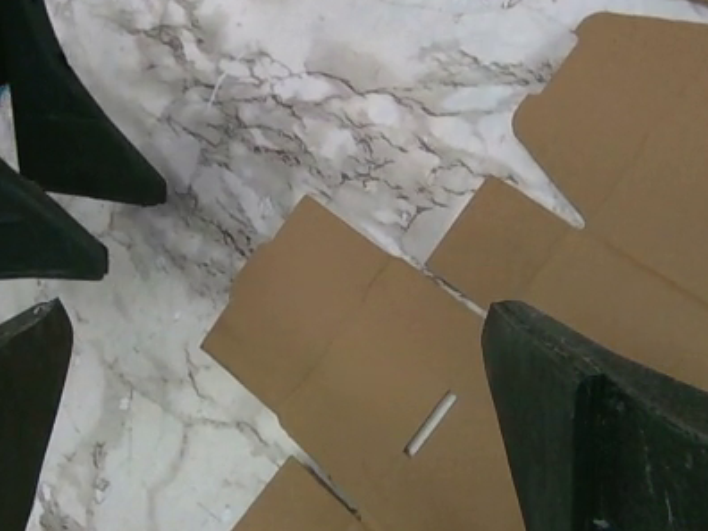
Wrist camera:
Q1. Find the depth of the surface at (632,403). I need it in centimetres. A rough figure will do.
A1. 9 cm.

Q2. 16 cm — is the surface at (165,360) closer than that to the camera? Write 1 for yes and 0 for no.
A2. 0

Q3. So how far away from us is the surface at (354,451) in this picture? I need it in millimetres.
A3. 289 mm.

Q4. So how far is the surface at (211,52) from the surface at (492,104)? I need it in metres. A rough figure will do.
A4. 0.17 m.

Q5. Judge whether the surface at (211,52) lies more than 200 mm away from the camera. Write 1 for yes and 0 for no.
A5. 1

